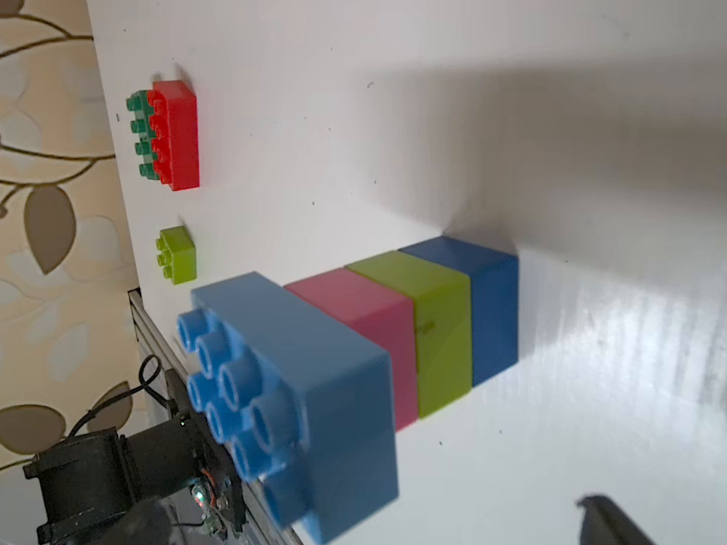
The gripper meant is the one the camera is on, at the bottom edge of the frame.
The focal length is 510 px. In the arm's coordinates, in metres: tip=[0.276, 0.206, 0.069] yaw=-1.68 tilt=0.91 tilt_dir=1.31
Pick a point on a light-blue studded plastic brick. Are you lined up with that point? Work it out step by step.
Light-blue studded plastic brick: at (292, 393)
Spot straight below the gripper: (372, 529)
Error right in the picture ≈ -0.010 m
Error up in the picture ≈ 0.027 m
Picture right, in the arm's axes = (cos(yaw), sin(yaw)) = (cos(-1.68), sin(-1.68)) = (-0.109, -0.994)
Picture up, in the arm's axes = (-sin(yaw), cos(yaw)) = (0.994, -0.109)
Move = error right × picture right + error up × picture up = -0.010 × (-0.109, -0.994) + 0.027 × (0.994, -0.109) = (0.028, 0.007) m
New position = tip + move = (0.276, 0.206) + (0.028, 0.007) = (0.304, 0.213) m
Length of the move = √(0.028² + 0.007²) = 0.029 m
Lined up (within 0.02 m)? 0.029 ≥ 0.02, so no
